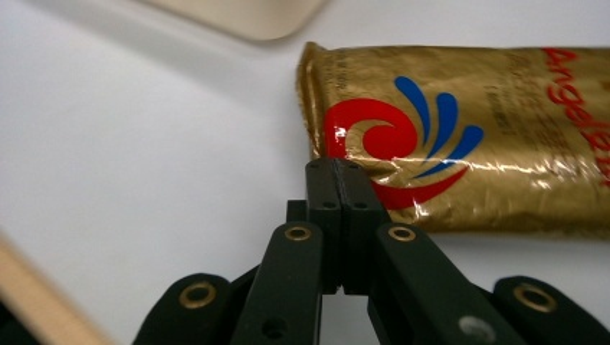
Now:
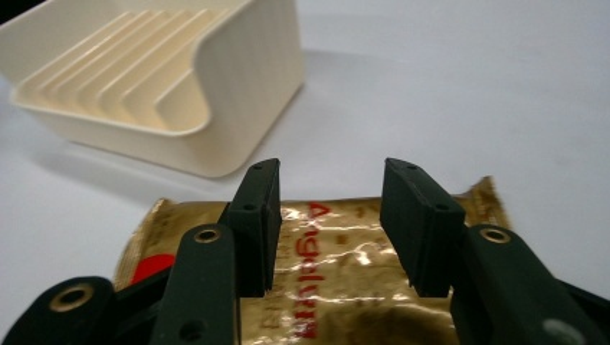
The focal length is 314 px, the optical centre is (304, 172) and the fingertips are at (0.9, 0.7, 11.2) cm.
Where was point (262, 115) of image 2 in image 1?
out of view
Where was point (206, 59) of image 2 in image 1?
out of view
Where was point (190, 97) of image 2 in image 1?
out of view
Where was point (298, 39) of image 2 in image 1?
out of view
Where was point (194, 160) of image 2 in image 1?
[242, 10]
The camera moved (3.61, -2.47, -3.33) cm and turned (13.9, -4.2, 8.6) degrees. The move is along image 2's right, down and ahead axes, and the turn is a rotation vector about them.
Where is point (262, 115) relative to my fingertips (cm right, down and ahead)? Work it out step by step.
In image 1: out of view, so can't triangulate
Depth by eye: about 21.4 cm
Right of the camera = (x - centre x) * depth / focal length = (262 - 304) * 21.4 / 314 = -2.9 cm
Down from the camera = (y - centre y) * depth / focal length = (115 - 172) * 21.4 / 314 = -3.9 cm
Offset = (right, down, depth) - fingertips = (-2.9, -3.9, 21.4) - (0.9, 0.7, 11.2) = (-3.8, -4.6, 10.2) cm
Is that point where the fingertips would close? no
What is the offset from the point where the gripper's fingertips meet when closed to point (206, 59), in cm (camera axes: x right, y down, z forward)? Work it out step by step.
In image 1: out of view, so can't triangulate
Depth by eye: about 15.3 cm
Right of the camera = (x - centre x) * depth / focal length = (206 - 304) * 15.3 / 314 = -4.8 cm
Down from the camera = (y - centre y) * depth / focal length = (59 - 172) * 15.3 / 314 = -5.5 cm
Offset = (right, down, depth) - fingertips = (-4.8, -5.5, 15.3) - (0.9, 0.7, 11.2) = (-5.7, -6.2, 4.1) cm
Is that point where the fingertips would close? no
